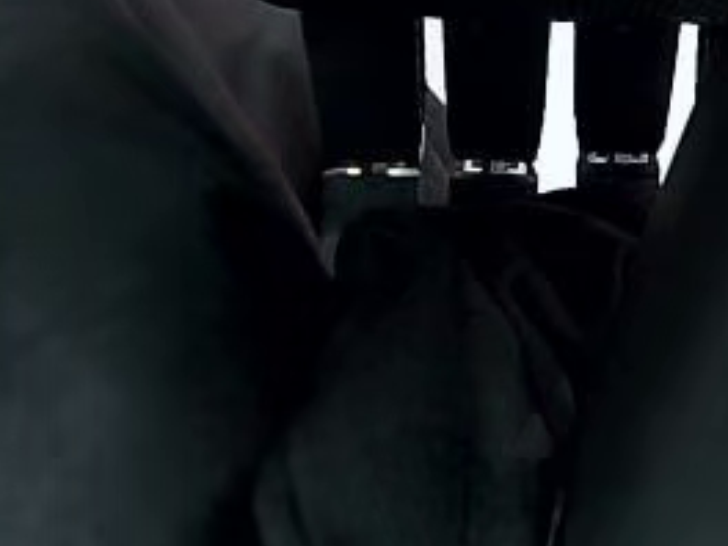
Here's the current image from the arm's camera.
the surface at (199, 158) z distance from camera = 4.3 inches.
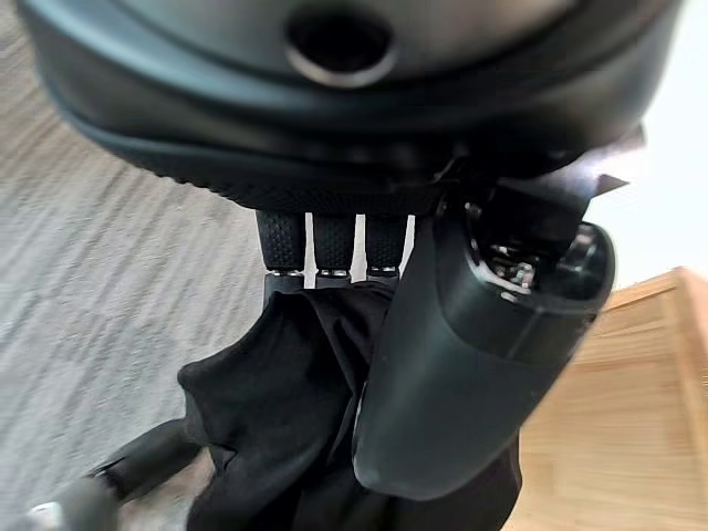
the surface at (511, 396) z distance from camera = 2.8 inches.
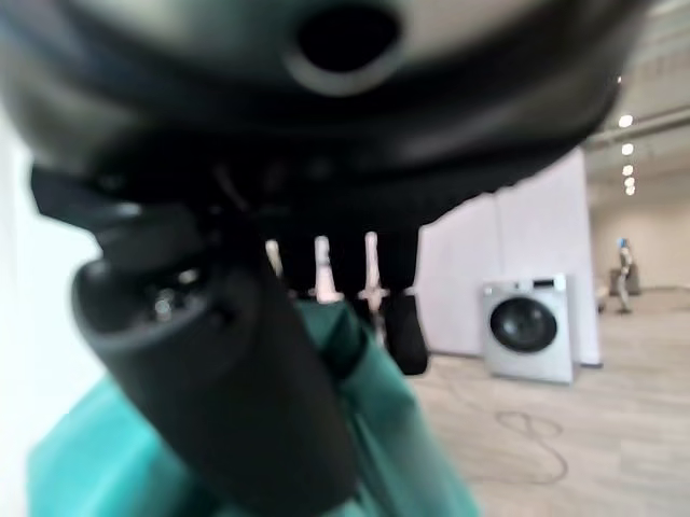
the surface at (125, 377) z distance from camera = 2.1 inches.
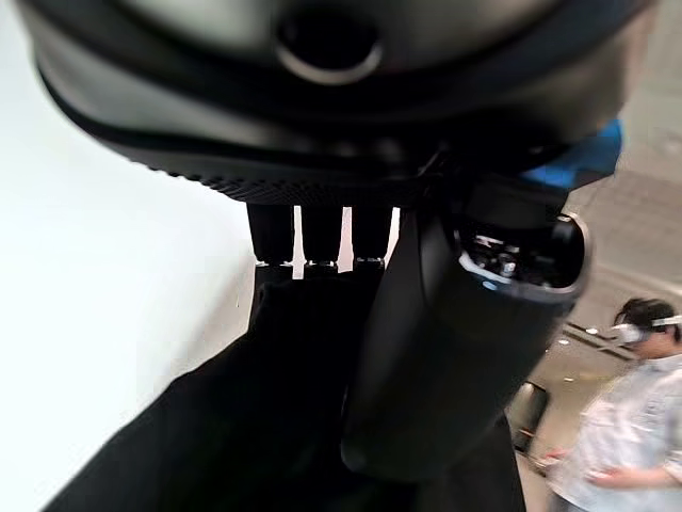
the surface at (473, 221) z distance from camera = 2.4 inches.
